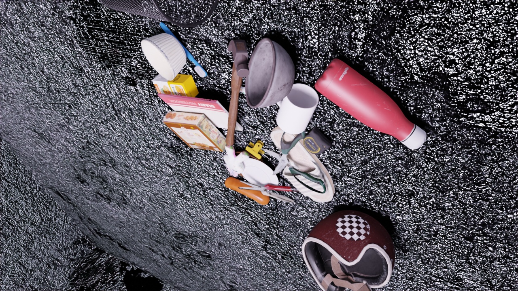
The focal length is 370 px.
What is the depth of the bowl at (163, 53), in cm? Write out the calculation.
Edges: (143, 39), (175, 76)
True size parallel to the image plane ≈ 12.2 cm
Size in pixels = √((175 - 143)² + (76 - 39)²) = 49 px
Distance from the camera = focal length × true size / size in pixels = 370 × 12.2 / 49 = 92.1 cm
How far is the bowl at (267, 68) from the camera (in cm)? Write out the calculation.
Edges: (267, 37), (267, 106)
True size parallel to the image plane ≈ 14.4 cm
Size in pixels = 106 - 37 = 69 px
Distance from the camera = focal length × true size / size in pixels = 370 × 14.4 / 69 = 77.2 cm
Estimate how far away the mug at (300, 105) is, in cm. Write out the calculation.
Edges: (308, 85), (285, 132)
True size parallel to the image plane ≈ 11.8 cm
Size in pixels = √((308 - 285)² + (132 - 85)²) = 52 px
Distance from the camera = focal length × true size / size in pixels = 370 × 11.8 / 52 = 84.0 cm
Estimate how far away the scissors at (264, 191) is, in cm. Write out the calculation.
Edges: (239, 187), (294, 202)
True size parallel to the image plane ≈ 17.3 cm
Size in pixels = √((294 - 239)² + (202 - 187)²) = 57 px
Distance from the camera = focal length × true size / size in pixels = 370 × 17.3 / 57 = 112.3 cm
